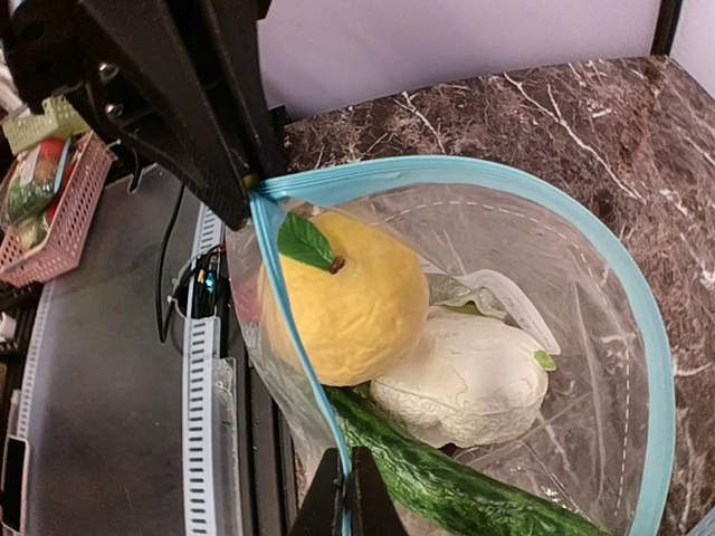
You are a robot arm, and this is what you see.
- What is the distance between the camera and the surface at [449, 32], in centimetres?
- 46.9 cm
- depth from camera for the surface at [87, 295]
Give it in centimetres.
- 50.1 cm
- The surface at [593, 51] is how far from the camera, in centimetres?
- 47.8 cm
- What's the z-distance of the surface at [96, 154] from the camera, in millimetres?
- 616 mm
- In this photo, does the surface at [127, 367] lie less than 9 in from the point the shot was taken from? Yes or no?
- no
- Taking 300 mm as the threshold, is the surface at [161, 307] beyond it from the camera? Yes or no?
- yes
